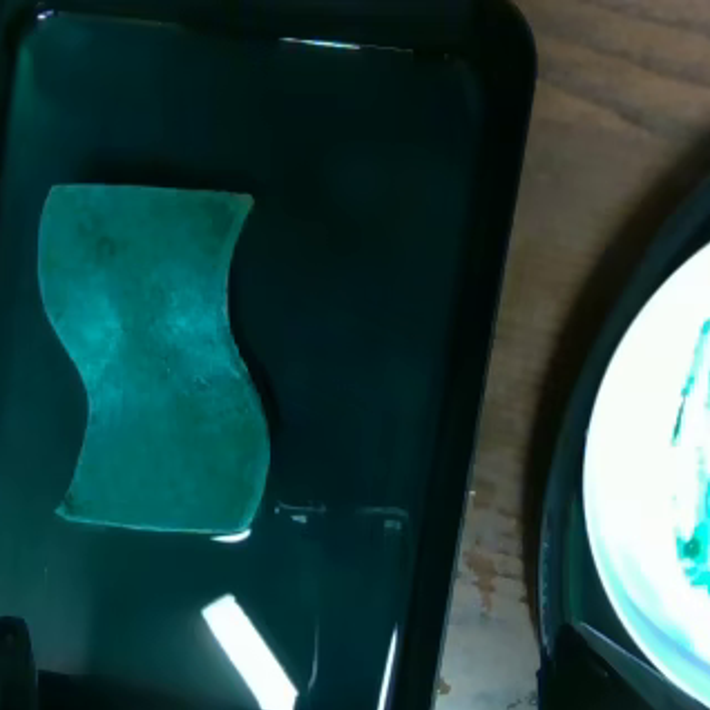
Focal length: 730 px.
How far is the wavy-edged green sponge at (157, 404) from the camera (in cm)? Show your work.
Actual size ≈ 11.7 cm
Edge pixels: (142, 186), (166, 533)
Size in the image = √((166 − 142)² + (533 − 186)²) = 348 px
Depth = focal length × actual size ÷ size in the image = 730 × 11.7 ÷ 348 = 24.5 cm
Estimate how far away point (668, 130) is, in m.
0.258
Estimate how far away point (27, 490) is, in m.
0.277
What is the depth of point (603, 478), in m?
0.247
